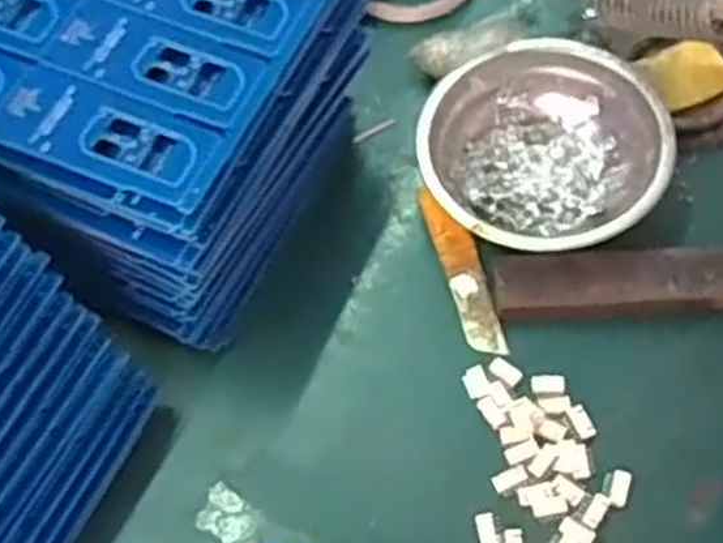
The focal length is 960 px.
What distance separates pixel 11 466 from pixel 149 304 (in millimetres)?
101

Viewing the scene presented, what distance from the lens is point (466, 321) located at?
1.598 ft

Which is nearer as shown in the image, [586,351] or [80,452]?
[80,452]

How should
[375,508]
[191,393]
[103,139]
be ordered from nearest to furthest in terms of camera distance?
[103,139], [375,508], [191,393]

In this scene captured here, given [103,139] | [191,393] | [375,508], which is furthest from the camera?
[191,393]

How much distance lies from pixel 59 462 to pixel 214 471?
0.079m

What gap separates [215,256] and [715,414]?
0.819ft

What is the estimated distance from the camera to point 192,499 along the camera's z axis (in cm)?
46.4

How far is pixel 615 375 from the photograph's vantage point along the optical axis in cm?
46.3

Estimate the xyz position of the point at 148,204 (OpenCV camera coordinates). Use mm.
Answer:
(-85, -26, 403)

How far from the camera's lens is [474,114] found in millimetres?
531

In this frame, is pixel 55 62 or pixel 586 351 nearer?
pixel 55 62

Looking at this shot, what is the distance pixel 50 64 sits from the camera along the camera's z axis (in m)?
0.427

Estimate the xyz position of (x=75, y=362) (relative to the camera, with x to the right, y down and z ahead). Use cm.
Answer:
(-11.9, 3.9, 41.7)

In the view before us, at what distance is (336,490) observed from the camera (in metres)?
0.457

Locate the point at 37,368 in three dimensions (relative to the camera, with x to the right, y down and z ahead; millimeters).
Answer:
(-129, 40, 402)

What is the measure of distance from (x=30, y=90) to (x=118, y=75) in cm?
3.5

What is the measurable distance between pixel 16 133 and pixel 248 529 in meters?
0.197

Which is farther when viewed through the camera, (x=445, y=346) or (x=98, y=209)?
(x=445, y=346)

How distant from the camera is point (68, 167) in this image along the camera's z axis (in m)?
0.405

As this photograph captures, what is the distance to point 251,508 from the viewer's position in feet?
1.492

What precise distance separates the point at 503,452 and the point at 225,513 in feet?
0.439

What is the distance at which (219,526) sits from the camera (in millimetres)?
451
